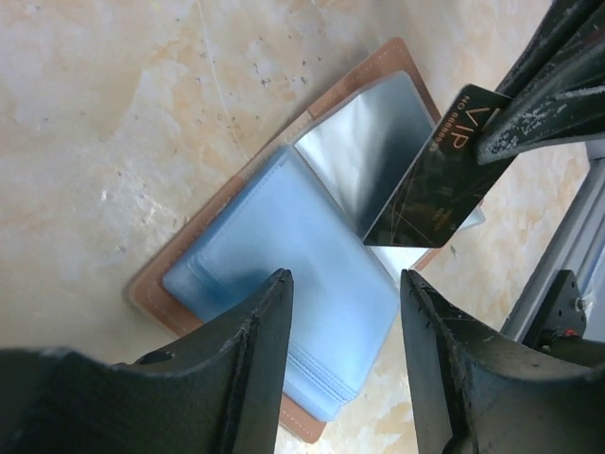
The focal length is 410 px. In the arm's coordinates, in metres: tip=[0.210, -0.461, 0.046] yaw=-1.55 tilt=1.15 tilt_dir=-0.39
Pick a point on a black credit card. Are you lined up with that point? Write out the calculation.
Black credit card: pixel (446, 183)
Spot straight below the gripper: (310, 279)
Gap right in the image ≈ 0.049 m
Gap up in the image ≈ 0.041 m
Image right, in the arm's axes = (cos(yaw), sin(yaw)) = (cos(-1.55), sin(-1.55)) = (0.021, -1.000)
Image up, in the arm's axes = (-sin(yaw), cos(yaw)) = (1.000, 0.021)
Move = gap right * image right + gap up * image up = 0.049 * (0.021, -1.000) + 0.041 * (1.000, 0.021) = (0.042, -0.048) m
Goal = tip + move = (0.210, -0.461) + (0.042, -0.048) = (0.252, -0.509) m
Length of the move = sqrt(0.042^2 + (-0.048)^2) = 0.064 m
Lined up (within 0.02 m)? 0.064 >= 0.02, so no
